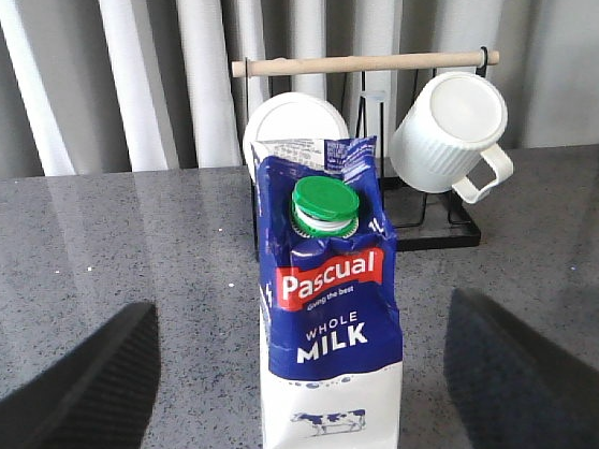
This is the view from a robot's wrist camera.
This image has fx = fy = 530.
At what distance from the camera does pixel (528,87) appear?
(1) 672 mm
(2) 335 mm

1

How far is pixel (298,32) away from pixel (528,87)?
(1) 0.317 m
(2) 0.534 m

1

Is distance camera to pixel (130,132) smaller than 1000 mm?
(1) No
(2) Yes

2

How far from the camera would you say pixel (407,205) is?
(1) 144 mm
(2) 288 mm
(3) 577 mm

3

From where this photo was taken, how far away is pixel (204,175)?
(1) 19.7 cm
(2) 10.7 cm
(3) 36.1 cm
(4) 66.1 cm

4

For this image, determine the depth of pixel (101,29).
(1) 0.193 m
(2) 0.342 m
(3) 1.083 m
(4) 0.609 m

4

